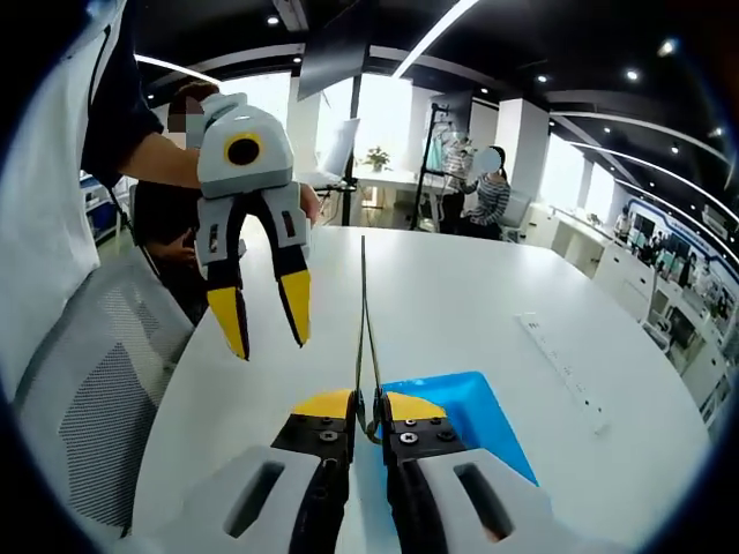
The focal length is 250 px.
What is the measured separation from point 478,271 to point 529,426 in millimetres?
426

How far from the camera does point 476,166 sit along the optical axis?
1.85 meters

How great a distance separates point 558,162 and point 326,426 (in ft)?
18.19

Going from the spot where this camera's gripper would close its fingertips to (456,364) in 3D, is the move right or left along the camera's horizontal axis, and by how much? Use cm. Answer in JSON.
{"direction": "right", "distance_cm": 11.6}

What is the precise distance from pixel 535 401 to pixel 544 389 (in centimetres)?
3.3

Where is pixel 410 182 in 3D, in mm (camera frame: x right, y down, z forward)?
(355, -903, 2063)

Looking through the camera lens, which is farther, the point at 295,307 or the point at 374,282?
the point at 374,282

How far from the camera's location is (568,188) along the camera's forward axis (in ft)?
11.67

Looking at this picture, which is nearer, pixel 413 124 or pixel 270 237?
pixel 270 237

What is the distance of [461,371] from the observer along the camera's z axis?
30.4 cm

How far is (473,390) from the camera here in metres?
0.24

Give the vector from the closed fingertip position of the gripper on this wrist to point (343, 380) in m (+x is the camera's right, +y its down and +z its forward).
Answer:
(-0.037, 0.056, 0.151)

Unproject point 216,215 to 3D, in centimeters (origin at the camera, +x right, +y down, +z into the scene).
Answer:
(-11.8, -5.2, 15.5)

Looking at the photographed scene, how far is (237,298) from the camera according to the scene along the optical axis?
139 mm

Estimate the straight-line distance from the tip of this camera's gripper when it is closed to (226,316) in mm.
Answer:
103

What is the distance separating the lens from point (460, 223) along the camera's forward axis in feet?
6.94

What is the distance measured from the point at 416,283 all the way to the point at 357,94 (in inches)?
31.43

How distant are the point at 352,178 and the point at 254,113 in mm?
855

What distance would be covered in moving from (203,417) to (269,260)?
38.1 centimetres

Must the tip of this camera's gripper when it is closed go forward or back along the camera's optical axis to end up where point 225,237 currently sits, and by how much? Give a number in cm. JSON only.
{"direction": "forward", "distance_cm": 2.6}

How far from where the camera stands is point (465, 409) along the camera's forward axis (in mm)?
241

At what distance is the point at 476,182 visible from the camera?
1.92m

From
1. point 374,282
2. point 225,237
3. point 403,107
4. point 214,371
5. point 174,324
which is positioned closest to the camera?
point 225,237

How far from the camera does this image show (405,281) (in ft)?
1.64

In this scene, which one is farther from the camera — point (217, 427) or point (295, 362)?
point (295, 362)

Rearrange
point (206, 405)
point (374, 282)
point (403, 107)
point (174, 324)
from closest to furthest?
point (206, 405)
point (174, 324)
point (374, 282)
point (403, 107)

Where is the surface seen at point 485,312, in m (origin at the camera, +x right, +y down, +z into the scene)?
(0.220, 0.057, 0.432)
